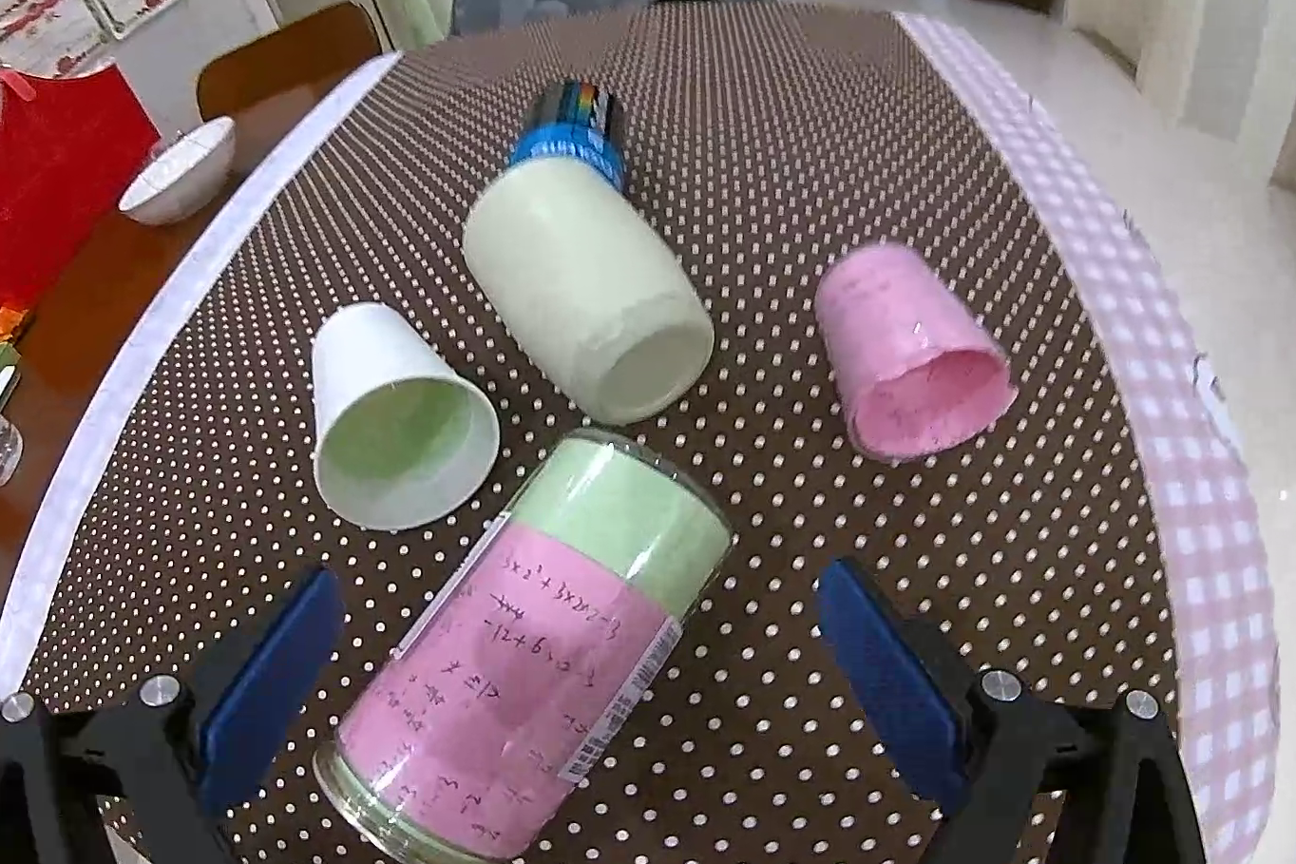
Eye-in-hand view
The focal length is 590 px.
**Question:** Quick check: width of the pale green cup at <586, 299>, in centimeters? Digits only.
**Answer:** 6.9

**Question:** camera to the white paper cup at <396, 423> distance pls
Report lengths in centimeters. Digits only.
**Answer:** 25.0

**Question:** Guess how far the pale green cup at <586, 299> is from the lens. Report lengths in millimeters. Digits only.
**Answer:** 207

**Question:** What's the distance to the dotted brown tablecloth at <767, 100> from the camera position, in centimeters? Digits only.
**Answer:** 38.8

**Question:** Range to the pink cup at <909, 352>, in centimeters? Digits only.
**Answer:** 17.5

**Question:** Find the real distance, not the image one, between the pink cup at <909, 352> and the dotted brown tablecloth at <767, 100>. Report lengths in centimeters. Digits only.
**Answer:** 30.2

